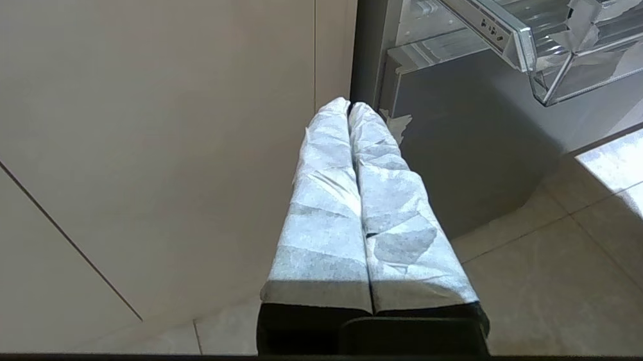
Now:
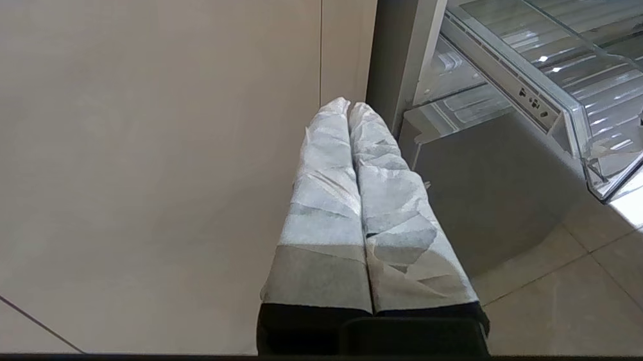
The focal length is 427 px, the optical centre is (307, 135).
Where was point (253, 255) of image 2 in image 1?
[255, 191]
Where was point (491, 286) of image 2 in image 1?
[477, 243]
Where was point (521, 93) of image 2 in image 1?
[482, 23]
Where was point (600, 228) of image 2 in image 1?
[580, 193]
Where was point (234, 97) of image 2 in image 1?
[241, 26]
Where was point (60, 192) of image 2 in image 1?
[95, 104]
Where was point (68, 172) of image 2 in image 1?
[104, 86]
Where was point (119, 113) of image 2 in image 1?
[147, 32]
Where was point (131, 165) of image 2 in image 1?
[155, 84]
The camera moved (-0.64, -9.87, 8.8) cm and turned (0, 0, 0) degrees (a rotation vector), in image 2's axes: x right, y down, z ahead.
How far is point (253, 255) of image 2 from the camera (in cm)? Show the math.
Same point in image 1: (255, 191)
Lens distortion: small
Corrected for the turn = (255, 191) rotated by (0, 0, 0) degrees = (255, 191)
Shift in y = 191 - 255 = -64 px
Pixels from centre = 191 - 135 = 56 px
Depth = (focal length * move down - pixels from centre * move ahead) / shift = (427 * (-9.87) - 56 * 8.8) / (-64) = (-4214.49 - 492.8) / (-64) = -4707.29 / (-64) = 73.6 cm
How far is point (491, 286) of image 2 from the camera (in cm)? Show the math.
Same point in image 1: (477, 243)
Lens distortion: small
Corrected for the turn = (477, 243) rotated by (0, 0, 0) degrees = (477, 243)
Shift in y = 243 - 286 = -43 px
Pixels from centre = 243 - 135 = 108 px
Depth = (focal length * move down - pixels from centre * move ahead) / shift = (427 * (-9.87) - 108 * 8.8) / (-43) = (-4214.49 - 950.4) / (-43) = -5164.89 / (-43) = 120.1 cm
